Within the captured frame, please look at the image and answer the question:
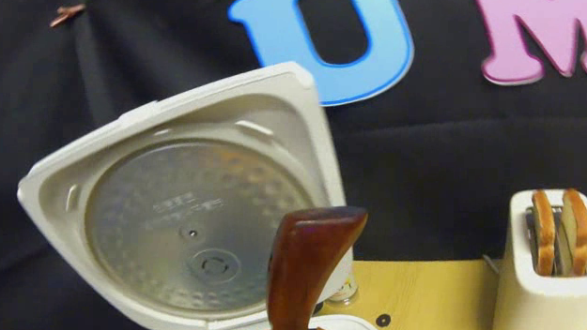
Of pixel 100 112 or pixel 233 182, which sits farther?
pixel 100 112

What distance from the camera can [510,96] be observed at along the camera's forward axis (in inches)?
16.42

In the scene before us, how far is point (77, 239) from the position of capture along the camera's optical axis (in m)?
0.196

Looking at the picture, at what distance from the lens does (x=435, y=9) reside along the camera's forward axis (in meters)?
0.418

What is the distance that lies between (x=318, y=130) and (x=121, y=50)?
23.92 inches

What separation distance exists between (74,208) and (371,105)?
1.603 ft

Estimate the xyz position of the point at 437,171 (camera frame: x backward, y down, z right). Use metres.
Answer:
(-0.523, 0.007, 0.268)

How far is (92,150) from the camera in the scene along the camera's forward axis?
0.548 ft

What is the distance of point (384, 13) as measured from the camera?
45.4cm

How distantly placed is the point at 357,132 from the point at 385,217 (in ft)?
0.685

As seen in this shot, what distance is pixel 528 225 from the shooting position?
29.0 cm

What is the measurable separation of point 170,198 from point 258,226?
70mm

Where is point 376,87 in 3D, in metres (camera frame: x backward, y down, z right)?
(-0.513, -0.159, 0.146)

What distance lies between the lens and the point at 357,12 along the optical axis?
47.0cm

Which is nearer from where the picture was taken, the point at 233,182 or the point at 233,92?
the point at 233,92

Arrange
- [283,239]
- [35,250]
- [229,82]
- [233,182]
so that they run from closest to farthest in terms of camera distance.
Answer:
[283,239]
[229,82]
[233,182]
[35,250]

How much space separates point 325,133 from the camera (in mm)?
193

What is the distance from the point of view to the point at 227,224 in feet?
0.719

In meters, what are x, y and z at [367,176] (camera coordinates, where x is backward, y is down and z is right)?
(-0.586, 0.025, 0.146)

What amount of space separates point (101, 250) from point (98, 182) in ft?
0.237

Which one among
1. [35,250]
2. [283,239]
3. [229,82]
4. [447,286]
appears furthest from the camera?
[35,250]

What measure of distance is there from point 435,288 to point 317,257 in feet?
1.504

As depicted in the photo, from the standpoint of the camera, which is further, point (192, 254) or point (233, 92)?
point (192, 254)
